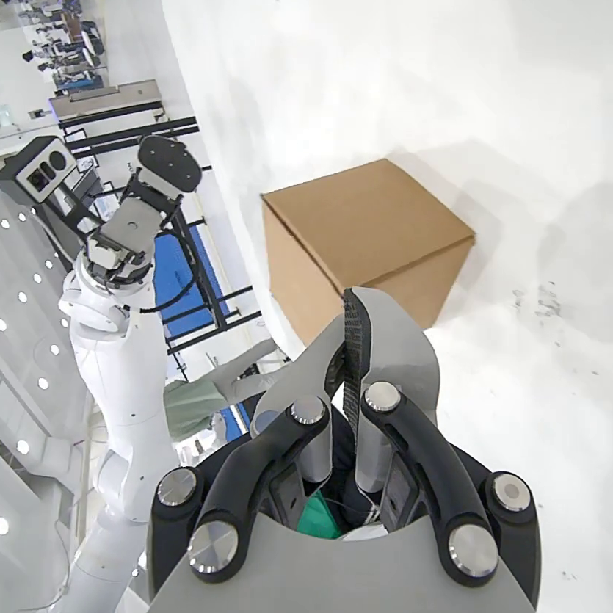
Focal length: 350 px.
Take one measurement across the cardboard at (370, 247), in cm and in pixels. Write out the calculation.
Real size ~ 12.0 cm
Edge pixels: (268, 262), (473, 234)
Apparent size = sqrt((473 - 268)**2 + (262 - 234)**2) = 207 px
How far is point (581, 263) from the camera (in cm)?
13.7
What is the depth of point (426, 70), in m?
0.16
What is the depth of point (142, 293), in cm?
43.5
